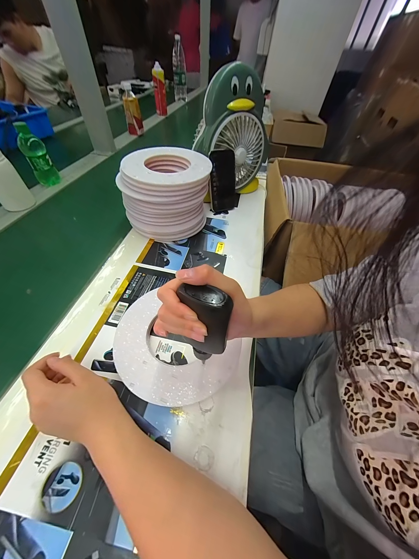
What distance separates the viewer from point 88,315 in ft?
1.169

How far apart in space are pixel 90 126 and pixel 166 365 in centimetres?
98.5

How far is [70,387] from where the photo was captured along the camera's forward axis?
226mm

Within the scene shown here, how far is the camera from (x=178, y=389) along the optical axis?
0.263 m

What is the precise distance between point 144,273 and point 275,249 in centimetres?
36.1

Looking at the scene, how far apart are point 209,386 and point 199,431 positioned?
56 mm

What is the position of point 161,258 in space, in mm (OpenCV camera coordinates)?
(-110, -49, 456)

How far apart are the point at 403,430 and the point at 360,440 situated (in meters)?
0.051

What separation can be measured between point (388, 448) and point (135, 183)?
529 millimetres

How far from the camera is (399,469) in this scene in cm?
18.8

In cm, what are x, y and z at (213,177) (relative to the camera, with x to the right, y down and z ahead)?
(1.2, -27.9, 54.2)

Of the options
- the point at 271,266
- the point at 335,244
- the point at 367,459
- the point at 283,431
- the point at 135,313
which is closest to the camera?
the point at 367,459

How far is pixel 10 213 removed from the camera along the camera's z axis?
21.51 inches

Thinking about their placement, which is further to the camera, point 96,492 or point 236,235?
point 236,235

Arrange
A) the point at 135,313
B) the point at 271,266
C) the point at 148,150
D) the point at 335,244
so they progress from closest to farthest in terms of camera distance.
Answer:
the point at 135,313, the point at 335,244, the point at 148,150, the point at 271,266

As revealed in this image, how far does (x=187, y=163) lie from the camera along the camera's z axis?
47.7 centimetres

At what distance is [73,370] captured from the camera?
0.241 meters

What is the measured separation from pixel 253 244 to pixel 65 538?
1.779 feet

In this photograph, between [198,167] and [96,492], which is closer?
[96,492]

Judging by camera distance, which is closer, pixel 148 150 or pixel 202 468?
pixel 202 468

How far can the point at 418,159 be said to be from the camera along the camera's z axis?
1.177 metres

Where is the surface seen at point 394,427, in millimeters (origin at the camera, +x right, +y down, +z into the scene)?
(189, 151, 202)

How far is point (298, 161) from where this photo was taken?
0.742 meters
